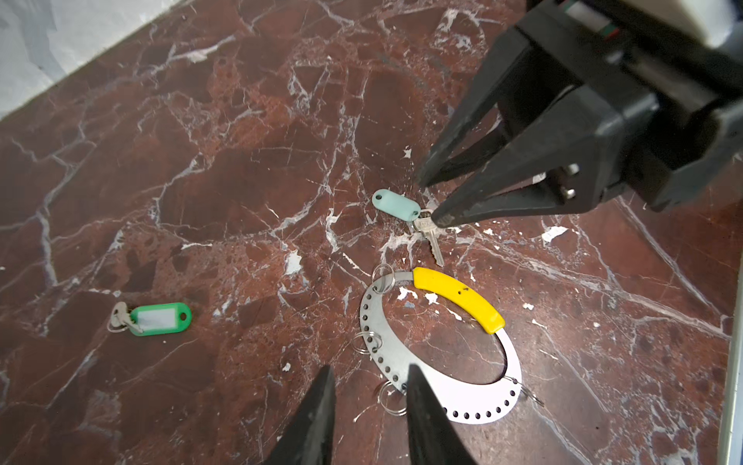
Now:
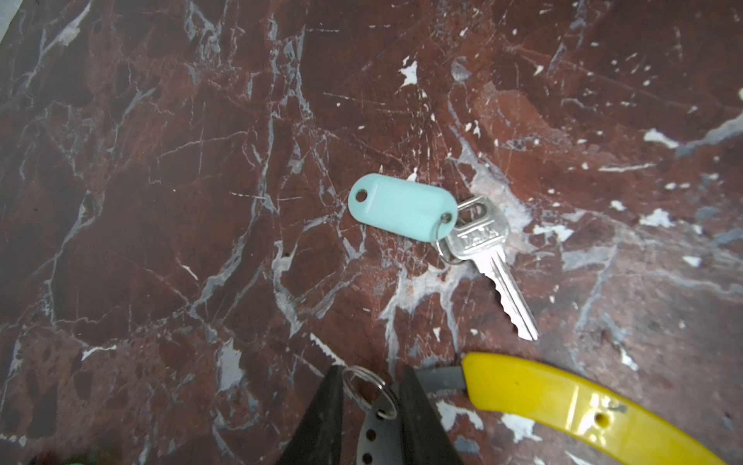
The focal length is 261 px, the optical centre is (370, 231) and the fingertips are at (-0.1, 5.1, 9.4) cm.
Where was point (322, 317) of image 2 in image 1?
[350, 246]
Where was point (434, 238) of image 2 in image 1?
[409, 220]
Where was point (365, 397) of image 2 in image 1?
[367, 282]
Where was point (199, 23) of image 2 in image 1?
[298, 88]
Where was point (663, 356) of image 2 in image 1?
[483, 277]
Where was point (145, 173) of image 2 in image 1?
[248, 154]
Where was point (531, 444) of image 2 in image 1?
[434, 305]
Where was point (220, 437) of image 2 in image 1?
[282, 297]
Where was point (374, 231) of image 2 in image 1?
[382, 213]
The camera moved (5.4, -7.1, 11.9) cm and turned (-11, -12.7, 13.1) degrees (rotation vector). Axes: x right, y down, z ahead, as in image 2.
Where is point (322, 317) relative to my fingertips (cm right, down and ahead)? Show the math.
In image 1: (350, 246)
Lens distortion: small
With the camera's turn undone = (350, 246) rotated by (11, 12.7, -13.1) degrees = (406, 193)
Parallax in y = 193 - 317 = -124 px
Pixels from centre = 193 - 231 = -38 px
Depth = (focal length * move down - pixels from centre * move ahead) / parallax = (261 * (-7.1) - (-38) * 11.9) / (-124) = (-1853.1 - (-452.2)) / (-124) = -1400.9 / (-124) = 11.3 cm
Right of the camera ~ -2.1 cm
Down from the camera ~ 3.5 cm
From the fingertips = (right, down, depth) - fingertips = (-2.1, 3.5, 11.3) - (-0.1, 5.1, 9.4) = (-2.0, -1.6, 1.9) cm
Would closing now pinch that exact spot? no
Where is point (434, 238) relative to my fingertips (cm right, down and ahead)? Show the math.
In image 1: (409, 220)
Lens distortion: small
With the camera's turn undone = (409, 220) rotated by (11, 12.7, -13.1) degrees = (463, 150)
Parallax in y = 150 - 238 = -88 px
Pixels from centre = 150 - 231 = -81 px
Depth = (focal length * move down - pixels from centre * move ahead) / parallax = (261 * (-7.1) - (-81) * 11.9) / (-88) = (-1853.1 - (-963.9)) / (-88) = -889.2 / (-88) = 10.1 cm
Right of the camera = (x - centre x) * depth / focal length = (434 - 370) * 10.1 / 261 = 2.5 cm
Down from the camera = (y - centre y) * depth / focal length = (238 - 231) * 10.1 / 261 = 0.3 cm
From the fingertips = (right, down, depth) - fingertips = (2.5, 0.3, 10.1) - (-0.1, 5.1, 9.4) = (2.6, -4.8, 0.7) cm
Would closing now pinch that exact spot? no
